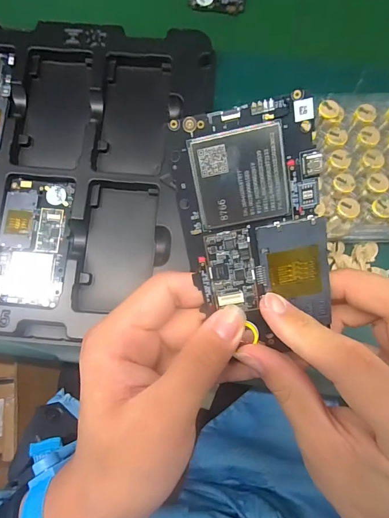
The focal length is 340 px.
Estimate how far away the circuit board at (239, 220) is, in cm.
16.7
